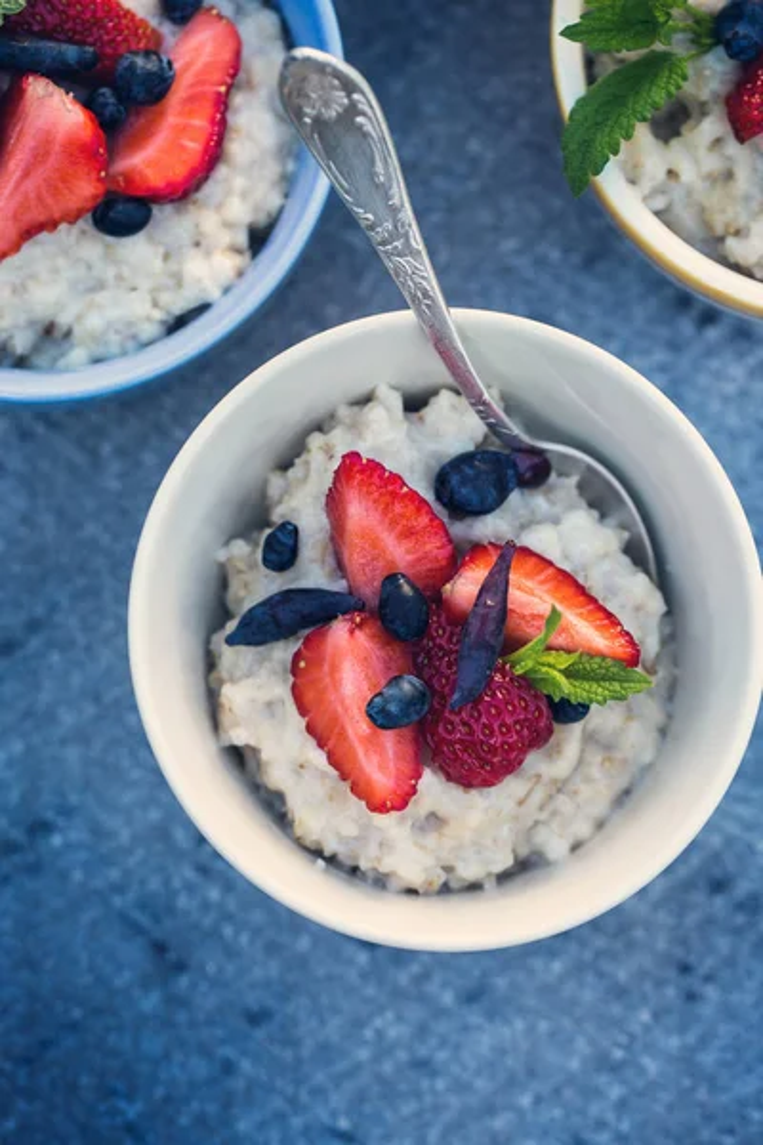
point x=603, y=563 distance to camera (inches) = 18.1
the whole strawberry near x=481, y=720 distance from the mint sprig near x=575, y=672 (inches) = 0.8
measured depth of the metal spoon near x=407, y=258 (inches) = 17.6
